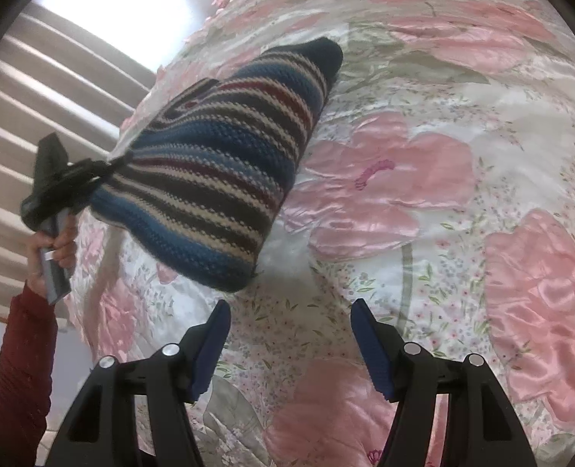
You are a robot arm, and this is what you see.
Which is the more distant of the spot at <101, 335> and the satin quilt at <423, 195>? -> The spot at <101, 335>
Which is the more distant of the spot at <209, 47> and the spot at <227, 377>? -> The spot at <209, 47>
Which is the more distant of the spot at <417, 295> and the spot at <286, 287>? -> The spot at <286, 287>
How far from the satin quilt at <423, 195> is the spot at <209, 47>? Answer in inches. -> 28.5 inches
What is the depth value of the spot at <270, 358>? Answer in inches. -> 6.9 inches
